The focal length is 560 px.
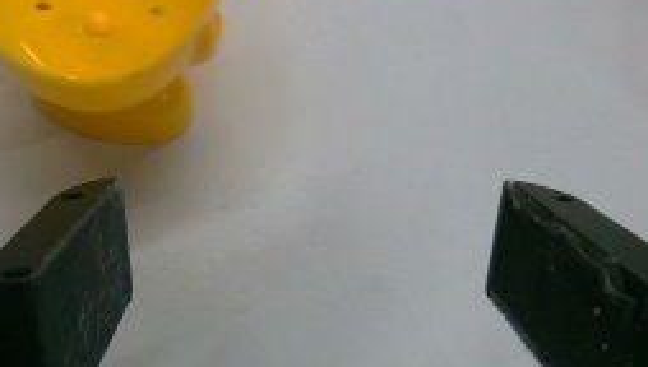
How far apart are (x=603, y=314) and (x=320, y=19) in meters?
0.163

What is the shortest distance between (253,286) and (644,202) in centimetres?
15.3

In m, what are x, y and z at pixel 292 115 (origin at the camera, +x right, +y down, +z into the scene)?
(-0.011, -0.022, 0.189)

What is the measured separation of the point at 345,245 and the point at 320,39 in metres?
0.084

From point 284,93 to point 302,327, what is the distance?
0.082 metres

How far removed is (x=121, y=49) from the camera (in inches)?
6.15

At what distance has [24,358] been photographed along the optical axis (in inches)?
2.74

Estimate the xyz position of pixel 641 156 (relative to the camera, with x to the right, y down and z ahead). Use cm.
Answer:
(12.3, -1.0, 22.8)

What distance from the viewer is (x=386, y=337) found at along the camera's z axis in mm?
158

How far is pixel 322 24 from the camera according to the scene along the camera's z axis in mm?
215

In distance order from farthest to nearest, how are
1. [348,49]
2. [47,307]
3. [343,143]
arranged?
[348,49], [343,143], [47,307]

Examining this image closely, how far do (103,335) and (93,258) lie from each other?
0.014 meters

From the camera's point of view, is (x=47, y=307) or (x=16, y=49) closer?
(x=47, y=307)

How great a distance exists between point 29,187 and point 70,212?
7.5cm

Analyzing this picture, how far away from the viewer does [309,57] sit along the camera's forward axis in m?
0.205

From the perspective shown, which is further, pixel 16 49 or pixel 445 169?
pixel 445 169

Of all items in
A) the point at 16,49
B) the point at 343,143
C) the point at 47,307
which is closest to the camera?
the point at 47,307

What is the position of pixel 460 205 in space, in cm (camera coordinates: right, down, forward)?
(4.5, 0.8, 19.0)

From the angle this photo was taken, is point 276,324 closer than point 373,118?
Yes

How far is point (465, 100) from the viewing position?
0.216 metres

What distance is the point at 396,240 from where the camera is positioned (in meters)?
0.176

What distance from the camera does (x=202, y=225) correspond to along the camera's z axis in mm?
160

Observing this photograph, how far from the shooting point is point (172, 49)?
0.121 m
